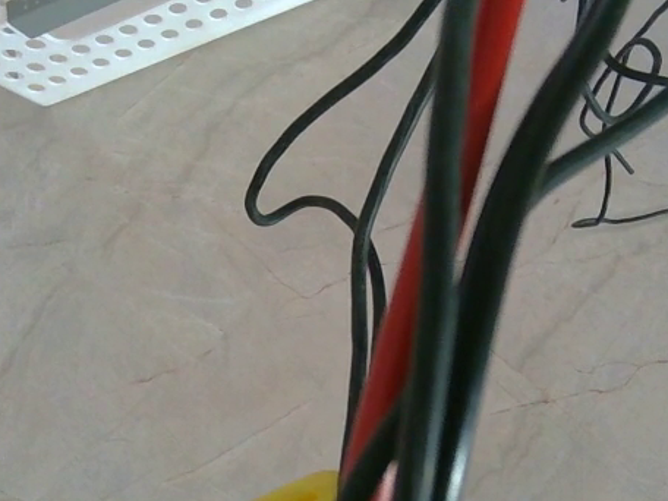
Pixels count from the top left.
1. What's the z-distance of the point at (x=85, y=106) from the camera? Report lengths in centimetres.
35.1 centimetres.
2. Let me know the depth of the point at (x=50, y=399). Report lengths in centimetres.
31.7 centimetres.
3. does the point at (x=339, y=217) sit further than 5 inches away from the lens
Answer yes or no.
Yes.
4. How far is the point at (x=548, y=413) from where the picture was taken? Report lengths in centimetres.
24.0 centimetres.
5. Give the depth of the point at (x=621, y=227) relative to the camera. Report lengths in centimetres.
24.7 centimetres.
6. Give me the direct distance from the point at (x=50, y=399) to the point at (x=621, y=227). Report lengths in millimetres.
306 millimetres.
